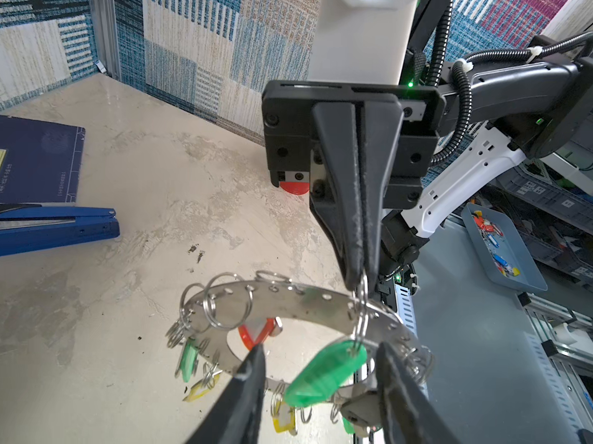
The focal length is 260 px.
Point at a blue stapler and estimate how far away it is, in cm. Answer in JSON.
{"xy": [42, 230], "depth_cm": 34.1}
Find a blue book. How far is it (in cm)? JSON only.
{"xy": [22, 159], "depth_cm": 40.7}
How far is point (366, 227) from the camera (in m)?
0.10
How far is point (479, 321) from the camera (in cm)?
60.1
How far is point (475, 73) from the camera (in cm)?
28.5
